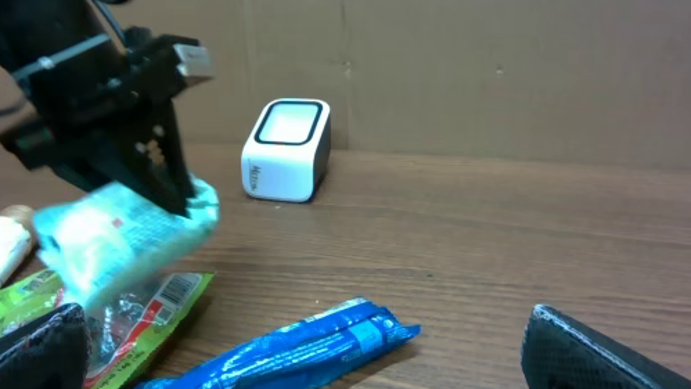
[INFO] the blue wrapper @ <297, 359> up/down offset (gripper frame) (cm; positive means down): 15.3
[INFO] the green snack bag @ <133, 324> left/right from fingers (cm; use signs: + is right): -12.9
[INFO] the blue wrapper @ <297, 359> forward offset from the fingertips along the gripper's axis (cm): 13.0
[INFO] distance camera to the green snack bag @ <133, 324> (cm): 33.6
